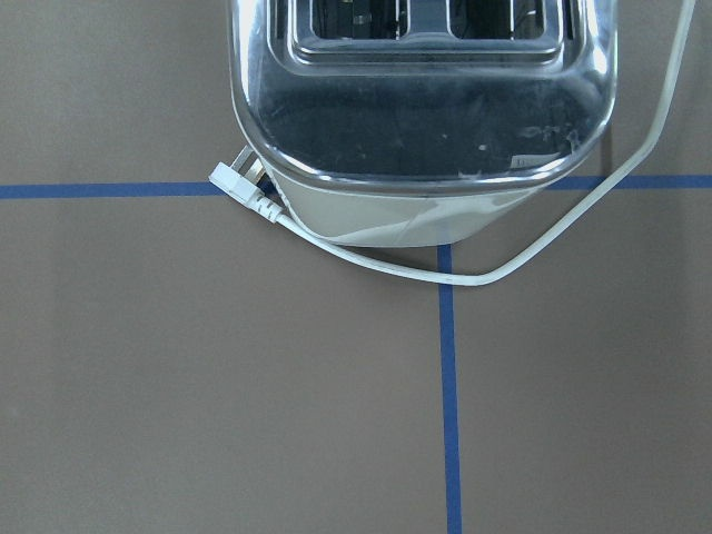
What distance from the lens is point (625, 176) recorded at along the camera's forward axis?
0.375 m

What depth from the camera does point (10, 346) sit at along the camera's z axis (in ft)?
1.232

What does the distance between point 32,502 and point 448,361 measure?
314 mm

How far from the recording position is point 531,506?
0.367 m

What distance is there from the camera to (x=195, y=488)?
1.202 feet

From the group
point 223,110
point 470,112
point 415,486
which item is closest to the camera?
point 470,112

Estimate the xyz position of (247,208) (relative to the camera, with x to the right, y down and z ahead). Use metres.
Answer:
(-0.081, -0.045, 0.385)

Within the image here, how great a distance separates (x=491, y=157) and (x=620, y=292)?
24.0 cm

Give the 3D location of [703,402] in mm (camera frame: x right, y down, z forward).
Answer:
(253, 97, 374)

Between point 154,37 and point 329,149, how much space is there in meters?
0.281

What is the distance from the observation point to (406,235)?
1.018ft

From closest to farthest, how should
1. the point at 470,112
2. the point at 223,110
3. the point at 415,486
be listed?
the point at 470,112, the point at 415,486, the point at 223,110

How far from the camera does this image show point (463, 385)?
37.4 cm

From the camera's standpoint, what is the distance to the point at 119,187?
1.269ft

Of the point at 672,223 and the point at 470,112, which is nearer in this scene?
the point at 470,112

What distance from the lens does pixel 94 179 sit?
1.270 feet

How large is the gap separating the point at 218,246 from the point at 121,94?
0.140 meters

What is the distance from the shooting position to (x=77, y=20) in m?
0.399

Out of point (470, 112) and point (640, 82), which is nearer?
point (470, 112)

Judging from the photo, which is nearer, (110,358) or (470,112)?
(470,112)

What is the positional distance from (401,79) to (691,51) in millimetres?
330

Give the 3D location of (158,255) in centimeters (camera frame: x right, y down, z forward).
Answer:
(-14.6, -1.0, 38.2)

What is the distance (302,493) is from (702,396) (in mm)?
298
